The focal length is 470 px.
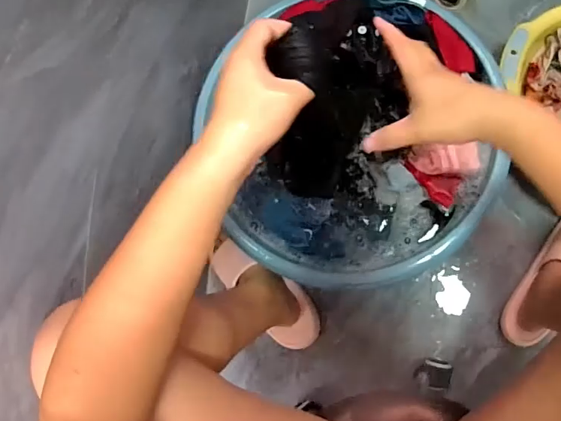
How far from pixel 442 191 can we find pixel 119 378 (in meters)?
0.490

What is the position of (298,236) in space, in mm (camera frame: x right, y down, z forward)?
(25, 37, 655)

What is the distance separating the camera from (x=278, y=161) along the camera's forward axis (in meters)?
0.676

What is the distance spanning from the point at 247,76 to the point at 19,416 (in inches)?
14.51

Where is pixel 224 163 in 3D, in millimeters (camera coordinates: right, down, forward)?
(-39, -32, 318)

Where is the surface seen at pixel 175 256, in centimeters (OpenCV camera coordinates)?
(-7.2, 3.0, 31.0)

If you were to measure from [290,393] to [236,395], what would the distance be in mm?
345

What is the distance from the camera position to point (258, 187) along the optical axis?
676 millimetres

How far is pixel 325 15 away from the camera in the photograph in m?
0.656

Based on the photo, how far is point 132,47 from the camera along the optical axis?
54.5 centimetres

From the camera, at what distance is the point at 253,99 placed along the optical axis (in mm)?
322

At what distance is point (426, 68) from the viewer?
0.371 metres

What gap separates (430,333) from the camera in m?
0.735

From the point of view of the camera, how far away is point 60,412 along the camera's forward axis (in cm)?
27.5

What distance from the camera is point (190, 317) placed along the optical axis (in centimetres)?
48.0
